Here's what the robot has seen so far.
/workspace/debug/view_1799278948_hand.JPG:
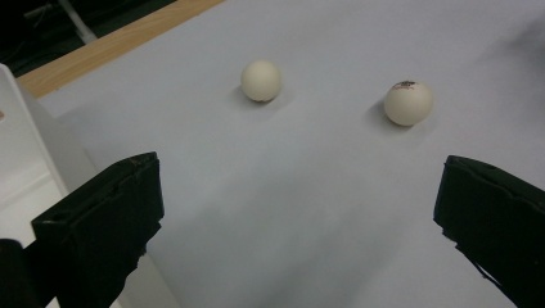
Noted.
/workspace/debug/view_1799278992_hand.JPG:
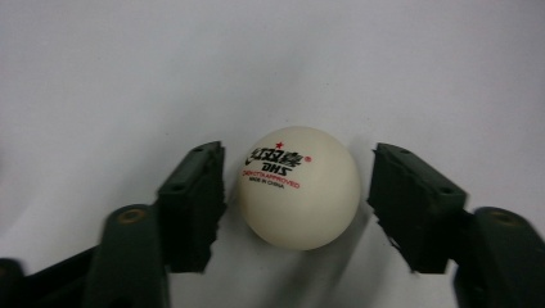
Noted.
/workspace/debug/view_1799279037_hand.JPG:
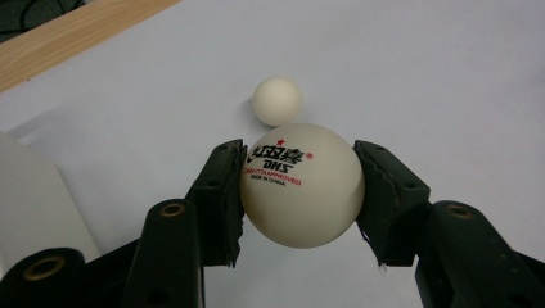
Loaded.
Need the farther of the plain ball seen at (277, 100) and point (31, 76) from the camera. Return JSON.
{"answer": "point (31, 76)"}
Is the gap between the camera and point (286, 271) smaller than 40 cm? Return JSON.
{"answer": true}
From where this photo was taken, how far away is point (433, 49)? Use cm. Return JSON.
{"answer_cm": 27.6}
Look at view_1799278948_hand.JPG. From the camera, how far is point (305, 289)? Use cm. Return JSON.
{"answer_cm": 19.1}
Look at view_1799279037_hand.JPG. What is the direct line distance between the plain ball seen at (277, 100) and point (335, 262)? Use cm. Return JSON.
{"answer_cm": 12.5}
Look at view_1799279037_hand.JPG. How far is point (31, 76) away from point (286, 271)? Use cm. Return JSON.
{"answer_cm": 32.5}
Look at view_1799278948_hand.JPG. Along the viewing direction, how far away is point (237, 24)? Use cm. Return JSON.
{"answer_cm": 36.7}
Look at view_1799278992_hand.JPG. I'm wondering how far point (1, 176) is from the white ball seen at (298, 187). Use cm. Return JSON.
{"answer_cm": 12.6}
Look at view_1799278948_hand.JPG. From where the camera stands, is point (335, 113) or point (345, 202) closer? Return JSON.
{"answer": "point (345, 202)"}
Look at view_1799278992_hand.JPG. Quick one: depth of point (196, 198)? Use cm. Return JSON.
{"answer_cm": 7.0}
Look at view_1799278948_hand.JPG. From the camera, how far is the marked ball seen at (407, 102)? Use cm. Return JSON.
{"answer_cm": 23.3}
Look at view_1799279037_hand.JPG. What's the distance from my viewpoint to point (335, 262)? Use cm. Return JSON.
{"answer_cm": 19.6}
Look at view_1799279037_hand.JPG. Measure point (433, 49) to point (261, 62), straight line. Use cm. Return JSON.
{"answer_cm": 17.2}
